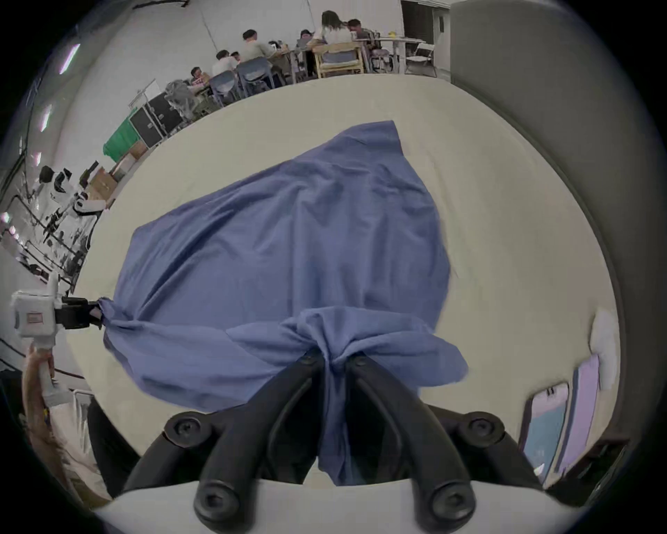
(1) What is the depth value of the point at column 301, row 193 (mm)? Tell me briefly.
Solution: Close to 262 millimeters.
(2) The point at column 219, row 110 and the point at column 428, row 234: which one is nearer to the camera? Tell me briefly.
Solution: the point at column 428, row 234
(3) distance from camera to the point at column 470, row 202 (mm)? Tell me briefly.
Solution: Around 225 millimeters.
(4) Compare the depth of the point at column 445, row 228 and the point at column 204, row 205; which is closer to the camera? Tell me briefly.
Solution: The point at column 445, row 228 is closer to the camera.
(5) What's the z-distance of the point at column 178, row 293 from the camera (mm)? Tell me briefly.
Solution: 233 millimeters.
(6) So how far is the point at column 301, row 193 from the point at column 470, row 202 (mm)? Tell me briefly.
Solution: It comes to 238 millimeters.
